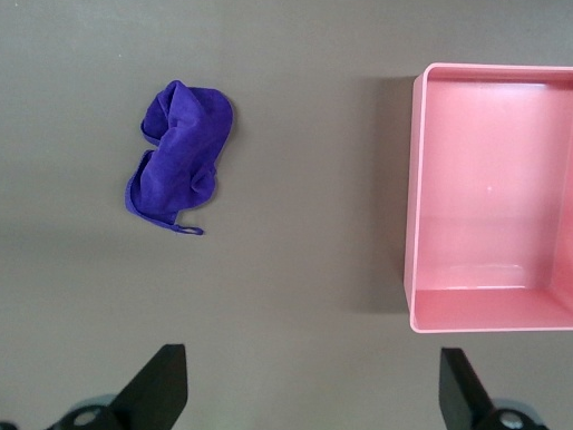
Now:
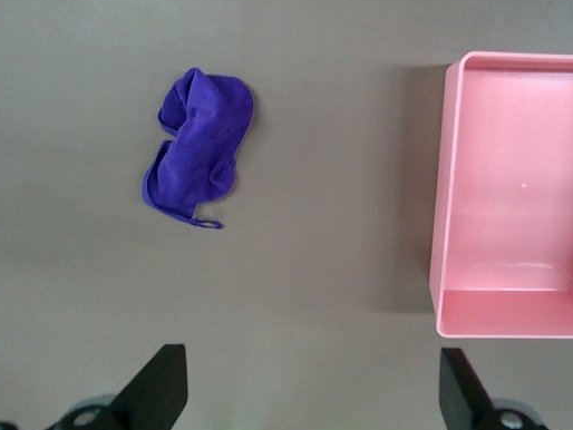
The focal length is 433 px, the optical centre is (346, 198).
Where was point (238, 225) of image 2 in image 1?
[219, 231]
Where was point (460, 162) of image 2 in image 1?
[429, 167]
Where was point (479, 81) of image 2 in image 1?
[443, 91]
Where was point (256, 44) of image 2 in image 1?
[235, 58]
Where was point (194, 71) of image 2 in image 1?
[176, 84]
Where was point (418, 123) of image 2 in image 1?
[389, 131]
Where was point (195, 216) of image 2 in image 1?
[177, 223]
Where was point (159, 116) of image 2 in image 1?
[142, 126]
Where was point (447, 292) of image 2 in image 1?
[419, 291]
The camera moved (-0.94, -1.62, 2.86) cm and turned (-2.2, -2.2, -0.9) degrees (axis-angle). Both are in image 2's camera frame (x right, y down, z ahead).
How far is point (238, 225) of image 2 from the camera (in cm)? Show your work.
In image 1: (219, 231)
Lens distortion: small
Without the rotation = (219, 231) rotated by (2.2, 2.2, 0.9) degrees = (237, 212)
Disparity in y = 212 − 225 = -13 px
Pixels from centre = 212 − 198 = 14 px
Depth = (focal length × move down − pixels from centre × move ahead) ÷ disparity = (433 × (-1.62) − 14 × 2.86) ÷ (-13) = (-701.46 − 40.04) ÷ (-13) = -741.5 ÷ (-13) = 57.0 cm
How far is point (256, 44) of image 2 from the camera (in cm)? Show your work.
In image 1: (235, 58)
Lens distortion: small
Without the rotation = (235, 58) rotated by (2.2, 2.2, 0.9) degrees = (254, 39)
Disparity in y = 39 − 44 = -5 px, too small to triangulate
Depth by eye ≈ 51.1 cm
